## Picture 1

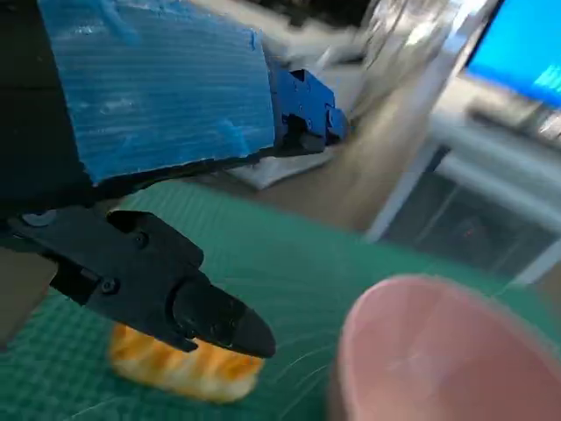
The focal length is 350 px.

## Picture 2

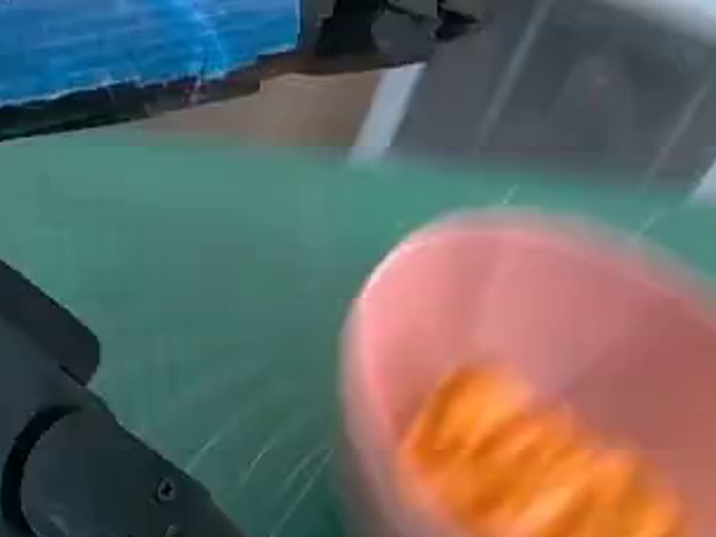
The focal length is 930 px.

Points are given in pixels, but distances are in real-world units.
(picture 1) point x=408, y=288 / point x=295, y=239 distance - 0.17 m
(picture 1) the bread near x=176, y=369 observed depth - 0.24 m
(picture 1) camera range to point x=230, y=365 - 0.25 m
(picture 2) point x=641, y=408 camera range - 0.42 m
